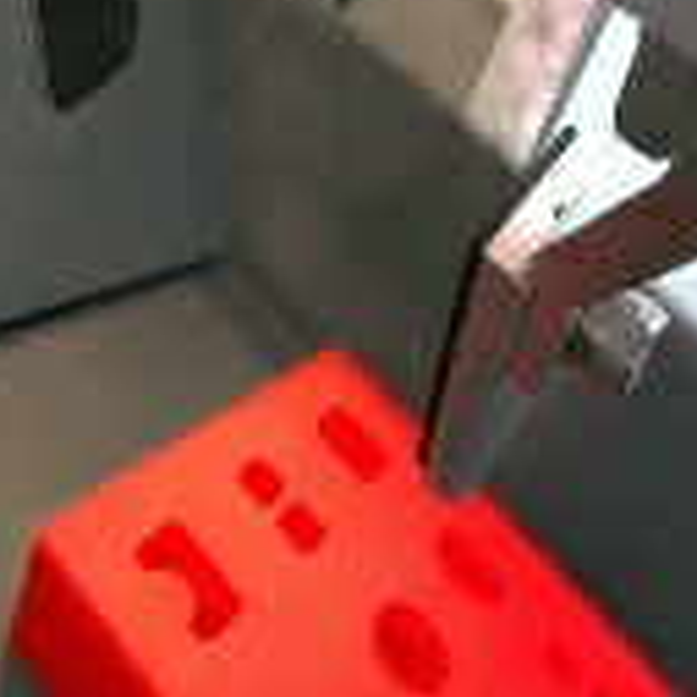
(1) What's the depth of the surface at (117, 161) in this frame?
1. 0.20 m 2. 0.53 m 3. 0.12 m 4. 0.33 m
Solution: 2
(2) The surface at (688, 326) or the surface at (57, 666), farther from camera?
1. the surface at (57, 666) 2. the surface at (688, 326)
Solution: 2
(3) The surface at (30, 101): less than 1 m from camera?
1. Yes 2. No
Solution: 1
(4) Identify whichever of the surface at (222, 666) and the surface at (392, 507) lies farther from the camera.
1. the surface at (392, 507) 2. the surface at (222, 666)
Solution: 1
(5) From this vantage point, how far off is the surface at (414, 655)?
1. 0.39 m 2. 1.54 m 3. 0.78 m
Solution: 1
